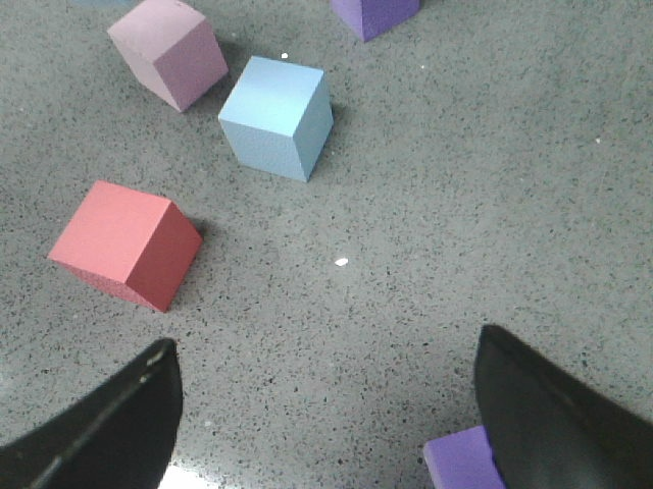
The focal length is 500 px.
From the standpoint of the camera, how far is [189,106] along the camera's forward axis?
44.8cm

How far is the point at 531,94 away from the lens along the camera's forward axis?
0.41 metres

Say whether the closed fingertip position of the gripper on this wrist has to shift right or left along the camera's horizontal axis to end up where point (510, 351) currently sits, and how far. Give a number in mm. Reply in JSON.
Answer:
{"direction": "right", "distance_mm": 34}

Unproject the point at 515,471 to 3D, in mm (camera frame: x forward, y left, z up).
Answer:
(97, -37, -46)

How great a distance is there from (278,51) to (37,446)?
43.9cm

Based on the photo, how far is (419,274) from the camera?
0.35 metres

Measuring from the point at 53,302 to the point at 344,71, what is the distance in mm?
300

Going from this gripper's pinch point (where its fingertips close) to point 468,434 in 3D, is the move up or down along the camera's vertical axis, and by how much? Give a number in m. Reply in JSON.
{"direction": "down", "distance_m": 0.066}

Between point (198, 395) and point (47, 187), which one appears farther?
point (47, 187)

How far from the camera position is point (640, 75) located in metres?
0.40

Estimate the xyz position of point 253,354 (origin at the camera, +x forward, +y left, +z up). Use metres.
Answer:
(0.340, 0.047, -0.082)

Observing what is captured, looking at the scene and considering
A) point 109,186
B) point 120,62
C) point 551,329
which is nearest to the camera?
point 551,329

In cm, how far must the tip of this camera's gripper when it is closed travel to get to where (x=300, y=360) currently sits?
22.4

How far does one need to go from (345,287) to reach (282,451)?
11.2 centimetres

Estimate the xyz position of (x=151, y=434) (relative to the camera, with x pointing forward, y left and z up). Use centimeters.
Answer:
(9.7, 3.3, -3.9)

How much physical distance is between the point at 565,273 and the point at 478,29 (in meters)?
0.23

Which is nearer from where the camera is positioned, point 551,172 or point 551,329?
point 551,329

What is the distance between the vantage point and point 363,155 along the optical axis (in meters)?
0.40

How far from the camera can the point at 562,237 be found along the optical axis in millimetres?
347

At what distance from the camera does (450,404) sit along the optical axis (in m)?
0.31

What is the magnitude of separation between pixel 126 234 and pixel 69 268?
1.80 inches

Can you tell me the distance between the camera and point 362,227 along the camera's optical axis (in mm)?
371

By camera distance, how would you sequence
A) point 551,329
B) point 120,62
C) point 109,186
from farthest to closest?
point 120,62 > point 109,186 > point 551,329

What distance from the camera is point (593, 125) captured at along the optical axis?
0.39m

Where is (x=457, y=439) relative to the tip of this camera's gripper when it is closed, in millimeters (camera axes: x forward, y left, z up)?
(128, -62, -68)

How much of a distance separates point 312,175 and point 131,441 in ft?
1.05

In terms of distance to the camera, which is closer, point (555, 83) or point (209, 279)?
point (209, 279)
